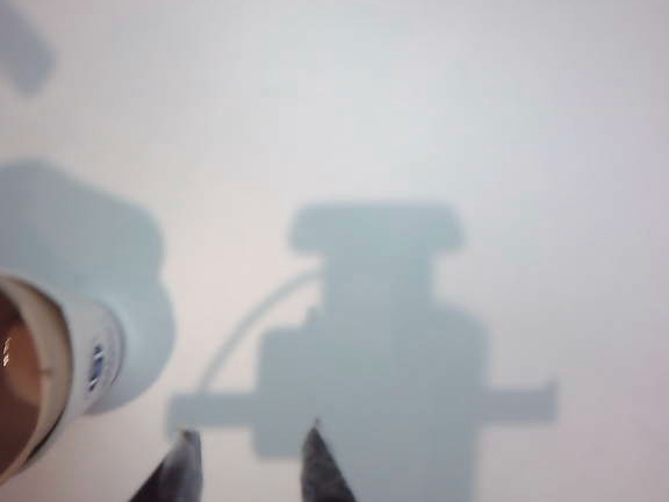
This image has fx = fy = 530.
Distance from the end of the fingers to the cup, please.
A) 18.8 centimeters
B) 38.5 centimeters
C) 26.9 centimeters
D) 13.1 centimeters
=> A
